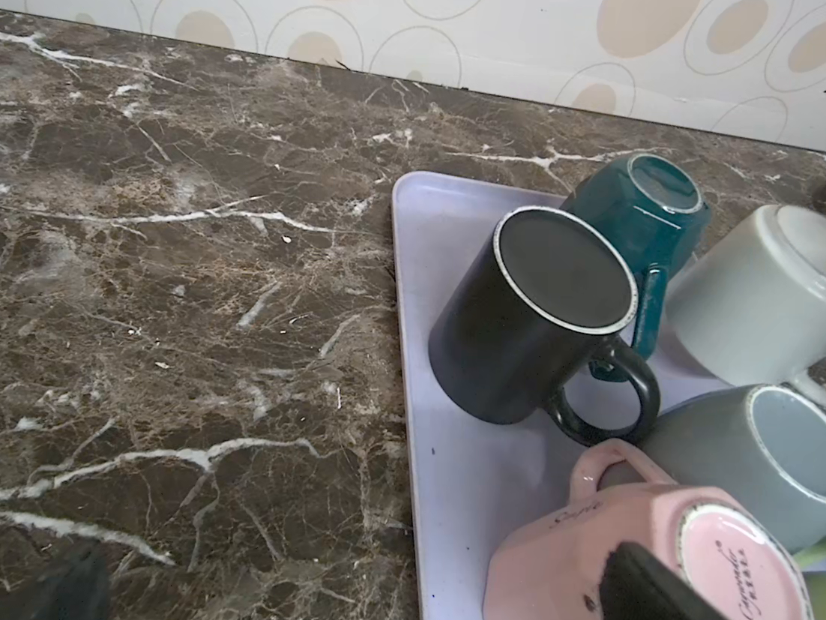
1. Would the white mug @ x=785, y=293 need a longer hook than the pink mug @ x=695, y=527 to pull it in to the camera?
Yes
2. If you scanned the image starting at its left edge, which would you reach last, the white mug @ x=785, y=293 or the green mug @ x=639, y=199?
The white mug
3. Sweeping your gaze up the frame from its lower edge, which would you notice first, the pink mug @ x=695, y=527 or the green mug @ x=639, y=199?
The pink mug
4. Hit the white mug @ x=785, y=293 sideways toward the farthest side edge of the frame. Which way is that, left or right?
Left
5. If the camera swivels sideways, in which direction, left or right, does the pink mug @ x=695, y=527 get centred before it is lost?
Right
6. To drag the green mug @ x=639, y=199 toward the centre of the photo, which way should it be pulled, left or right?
Left
